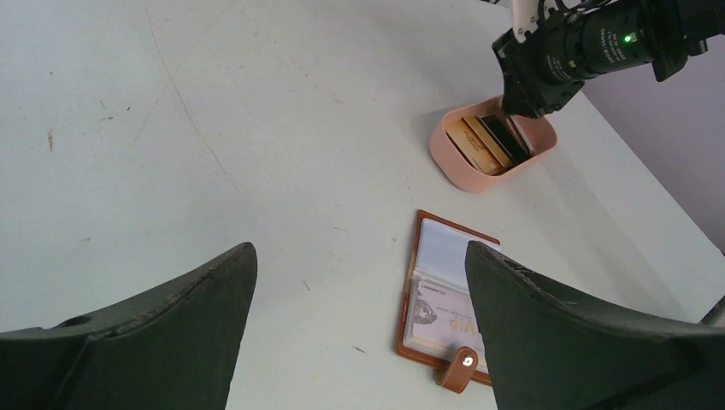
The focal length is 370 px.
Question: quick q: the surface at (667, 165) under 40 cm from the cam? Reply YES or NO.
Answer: NO.

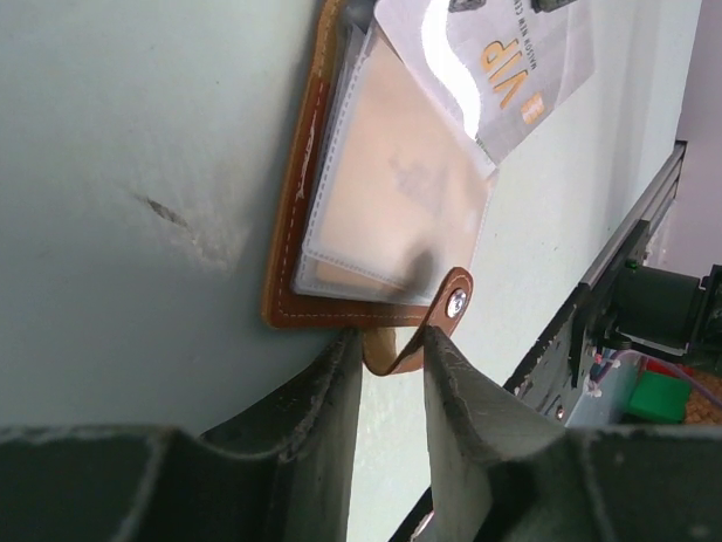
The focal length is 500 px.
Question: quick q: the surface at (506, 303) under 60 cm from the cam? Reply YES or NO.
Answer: YES.

